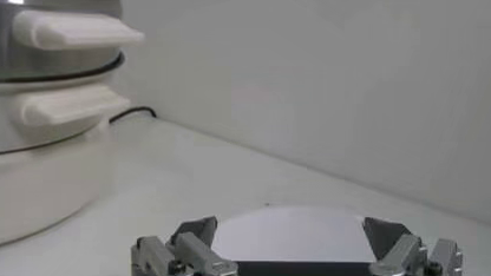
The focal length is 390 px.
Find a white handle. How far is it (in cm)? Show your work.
Pixel: (47, 30)
Edges: (13, 28), (143, 36)
Size in pixels = sqrt((143 - 13)**2 + (36 - 28)**2) = 130 px
Real size ~ 9.3 cm
Distance = focal length * real size / size in pixels = 390 * 9.3 / 130 = 27.9 cm
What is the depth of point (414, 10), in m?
0.509
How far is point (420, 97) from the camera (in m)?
0.536
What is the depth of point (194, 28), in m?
0.625
